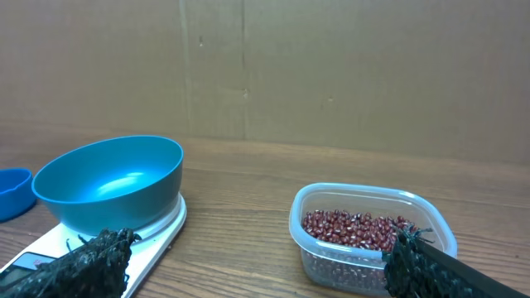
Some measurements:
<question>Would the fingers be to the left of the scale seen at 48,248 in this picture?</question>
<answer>No.</answer>
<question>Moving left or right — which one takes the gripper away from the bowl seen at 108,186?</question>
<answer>Right.</answer>
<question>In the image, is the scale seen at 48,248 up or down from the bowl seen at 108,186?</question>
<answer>Down.</answer>
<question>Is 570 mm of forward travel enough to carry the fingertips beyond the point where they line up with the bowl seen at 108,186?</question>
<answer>Yes.</answer>
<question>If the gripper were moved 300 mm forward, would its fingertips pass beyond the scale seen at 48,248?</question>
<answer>Yes.</answer>
